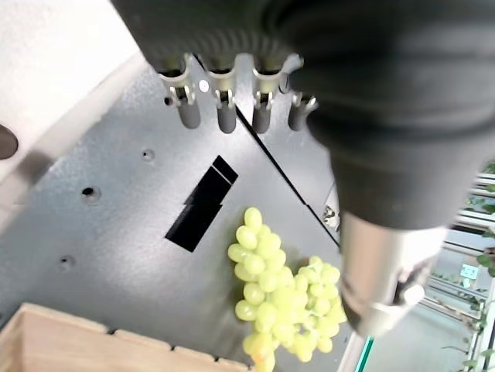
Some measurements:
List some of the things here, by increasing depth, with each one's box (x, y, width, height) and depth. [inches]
1. wooden crate: [0, 304, 249, 68]; 5.1 in
2. green grape bunch: [227, 207, 119, 165]; 11.7 in

